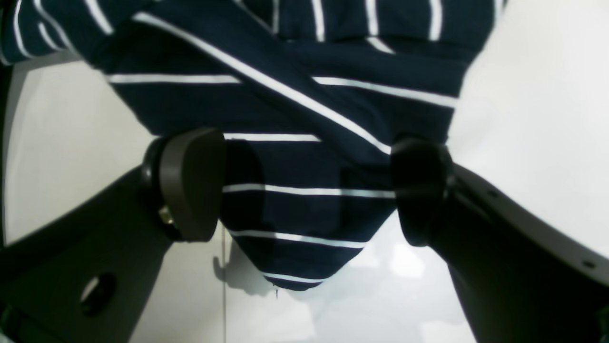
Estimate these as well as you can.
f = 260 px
Could you estimate how far the spot at pixel (5, 226) is from the camera? Use cm.
=> 21.7 cm
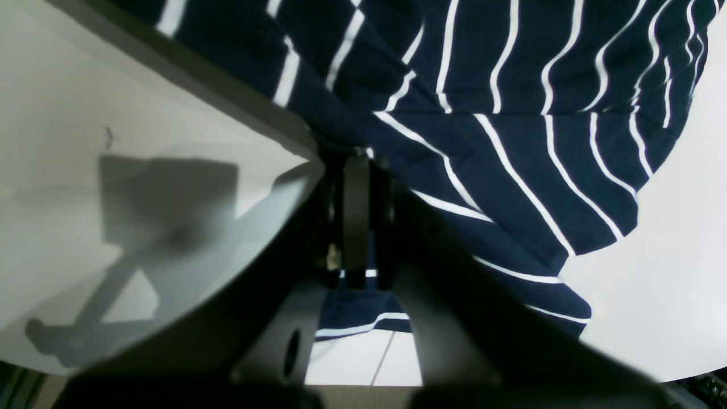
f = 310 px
Could you estimate how far the spot at pixel (194, 176) is from the camera? Use cm.
=> 10.7 cm
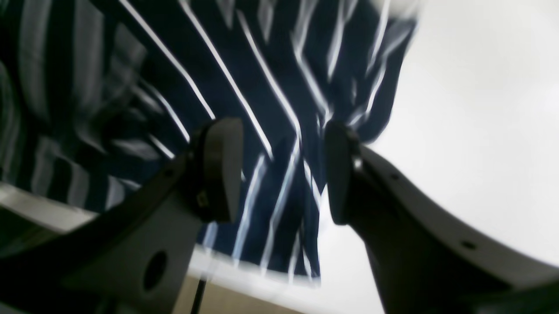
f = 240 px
Could you estimate how far the spot at pixel (74, 20) is from the camera? Use cm.
=> 15.6 cm
